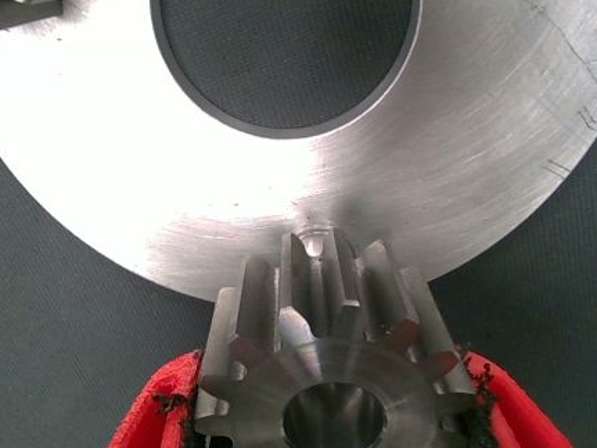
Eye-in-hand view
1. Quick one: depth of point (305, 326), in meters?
The camera is separated from point (305, 326) by 0.074 meters.
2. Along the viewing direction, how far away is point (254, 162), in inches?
Point (254, 162) appears at a camera distance of 4.4 inches.
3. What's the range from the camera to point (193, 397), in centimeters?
Point (193, 397) sits 8.0 centimeters from the camera.
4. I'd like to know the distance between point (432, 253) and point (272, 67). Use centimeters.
Measured in 3D, the distance from point (432, 253) to point (272, 67) is 5.4 centimeters.
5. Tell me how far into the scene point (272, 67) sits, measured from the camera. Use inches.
From the lens, point (272, 67) is about 4.3 inches away.
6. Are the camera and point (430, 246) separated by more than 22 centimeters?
No
